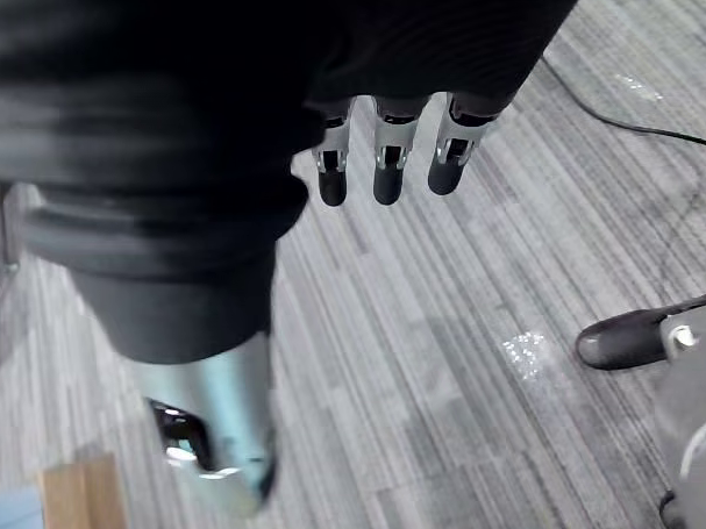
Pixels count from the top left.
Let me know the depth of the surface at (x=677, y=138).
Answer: 53.4 centimetres, roughly.
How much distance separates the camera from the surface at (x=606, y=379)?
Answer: Roughly 51.0 centimetres from the viewpoint.
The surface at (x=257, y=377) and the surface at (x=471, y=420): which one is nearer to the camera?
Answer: I'd say the surface at (x=257, y=377).
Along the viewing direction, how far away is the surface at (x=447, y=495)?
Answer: Depth: 57.7 centimetres.
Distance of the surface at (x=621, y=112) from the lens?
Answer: Depth: 62.8 centimetres.
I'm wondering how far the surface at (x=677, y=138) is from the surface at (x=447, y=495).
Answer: approx 66.5 centimetres
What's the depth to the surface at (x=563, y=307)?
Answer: It's 57.4 centimetres away.
